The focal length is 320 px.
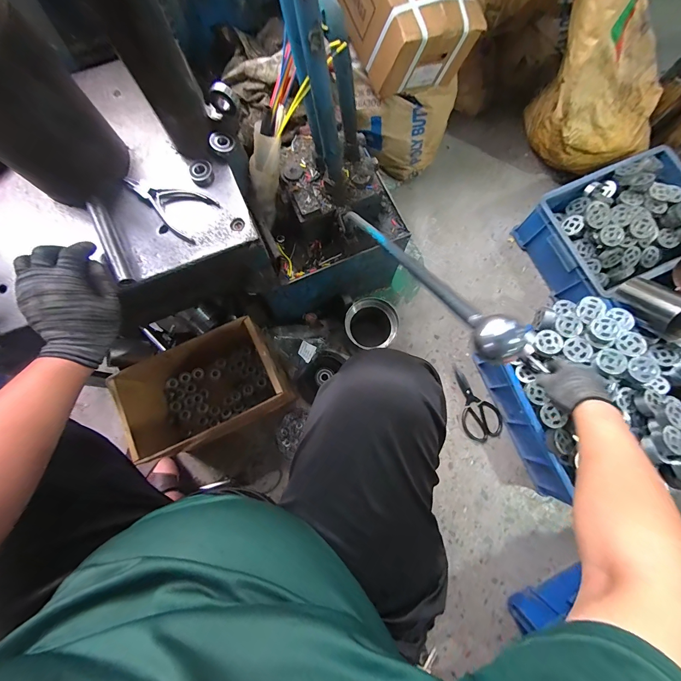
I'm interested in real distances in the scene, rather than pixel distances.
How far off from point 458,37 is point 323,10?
49.0 cm

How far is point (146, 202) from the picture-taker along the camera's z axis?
456 millimetres

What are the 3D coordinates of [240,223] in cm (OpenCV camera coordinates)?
(-14.3, -16.7, 46.2)

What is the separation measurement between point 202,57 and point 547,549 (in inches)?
53.38

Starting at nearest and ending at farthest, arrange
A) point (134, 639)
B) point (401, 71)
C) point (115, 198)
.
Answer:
point (134, 639) < point (115, 198) < point (401, 71)

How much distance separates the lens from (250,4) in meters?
0.670

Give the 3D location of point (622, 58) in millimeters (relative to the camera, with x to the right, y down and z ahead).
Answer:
(743, -742, 851)

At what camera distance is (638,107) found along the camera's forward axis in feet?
2.877

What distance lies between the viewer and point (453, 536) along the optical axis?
788 mm

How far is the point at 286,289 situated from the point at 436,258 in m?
0.505

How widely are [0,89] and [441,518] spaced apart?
3.388ft

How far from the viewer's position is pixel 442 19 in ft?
2.213

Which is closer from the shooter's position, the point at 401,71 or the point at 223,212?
the point at 223,212

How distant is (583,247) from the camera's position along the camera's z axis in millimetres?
834

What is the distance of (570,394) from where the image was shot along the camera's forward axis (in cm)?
51.0

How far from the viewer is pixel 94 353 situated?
424 millimetres

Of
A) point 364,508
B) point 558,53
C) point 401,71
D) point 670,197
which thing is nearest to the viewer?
point 364,508

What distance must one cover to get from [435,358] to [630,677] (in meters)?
0.696

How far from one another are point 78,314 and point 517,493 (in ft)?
3.166

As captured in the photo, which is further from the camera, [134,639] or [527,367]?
[527,367]

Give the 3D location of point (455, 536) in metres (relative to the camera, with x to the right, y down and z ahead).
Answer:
(0.279, 0.479, 0.788)

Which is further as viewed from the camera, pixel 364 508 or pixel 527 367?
pixel 527 367

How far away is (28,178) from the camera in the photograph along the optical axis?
486 millimetres
